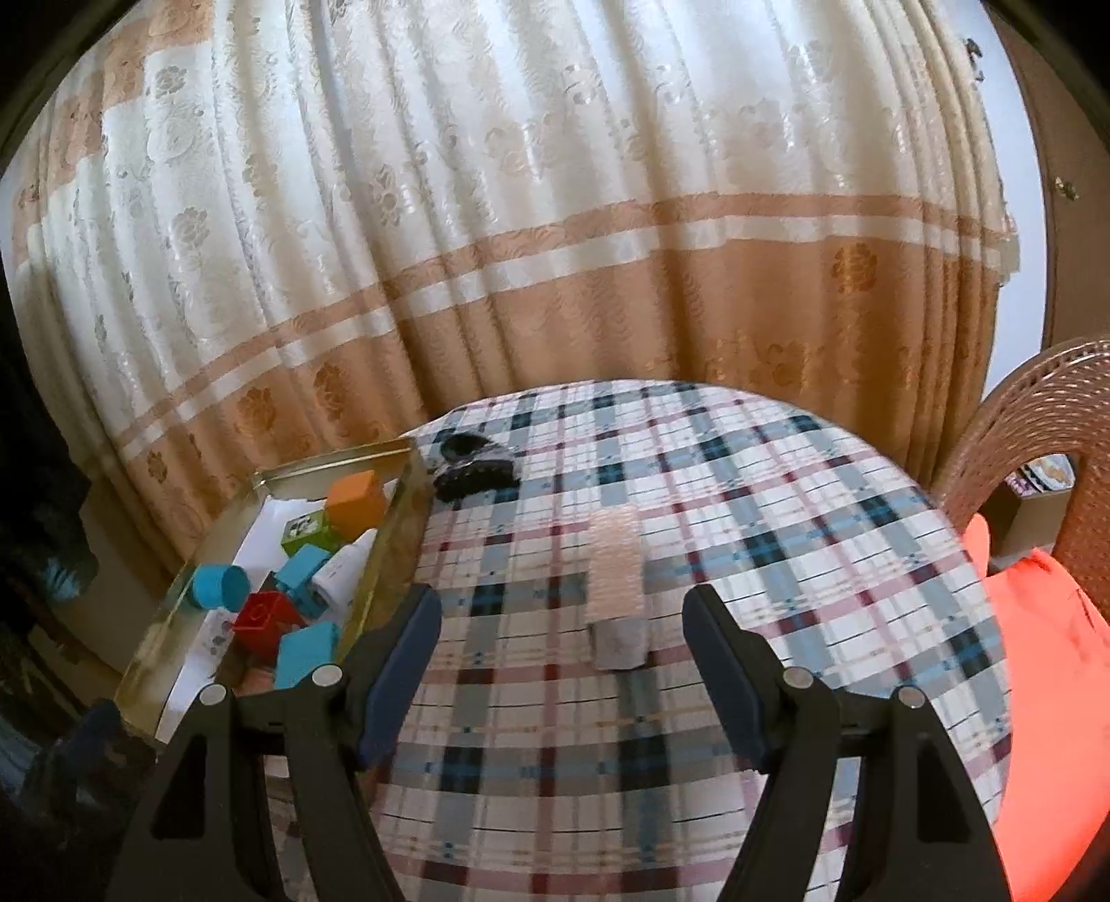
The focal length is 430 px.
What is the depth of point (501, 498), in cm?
33.1
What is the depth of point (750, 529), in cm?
23.9
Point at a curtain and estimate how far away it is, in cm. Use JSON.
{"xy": [556, 208], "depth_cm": 40.0}
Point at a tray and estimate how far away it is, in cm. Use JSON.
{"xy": [389, 548], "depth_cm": 24.7}
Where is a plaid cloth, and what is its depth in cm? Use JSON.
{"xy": [762, 556], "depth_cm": 22.0}
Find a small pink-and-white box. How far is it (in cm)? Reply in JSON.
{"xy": [615, 589], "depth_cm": 18.1}
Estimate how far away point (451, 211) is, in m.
0.40
